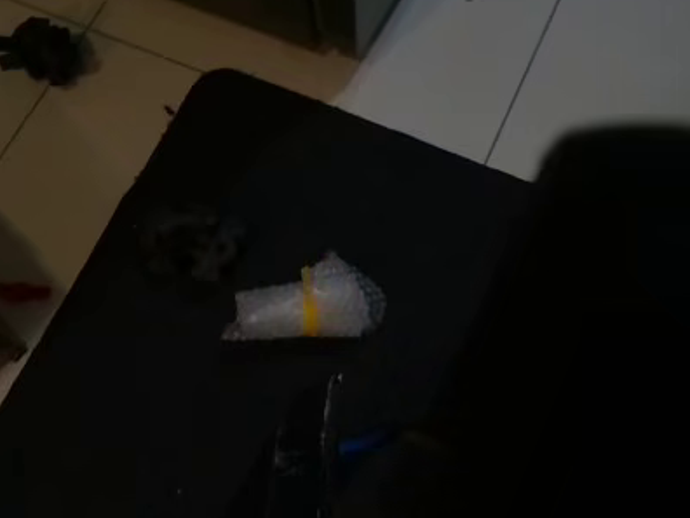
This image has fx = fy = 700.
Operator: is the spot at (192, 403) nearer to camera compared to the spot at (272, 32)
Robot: yes
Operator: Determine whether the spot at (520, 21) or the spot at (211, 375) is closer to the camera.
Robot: the spot at (211, 375)
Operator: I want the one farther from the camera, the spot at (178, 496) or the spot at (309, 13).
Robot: the spot at (309, 13)
